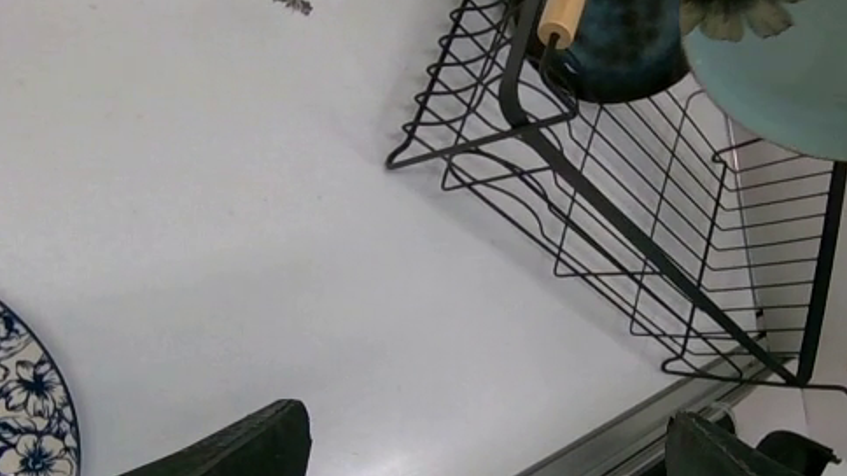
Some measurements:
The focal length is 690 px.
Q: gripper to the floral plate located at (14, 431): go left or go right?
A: left
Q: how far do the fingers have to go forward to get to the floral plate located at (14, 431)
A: around 9.6 centimetres
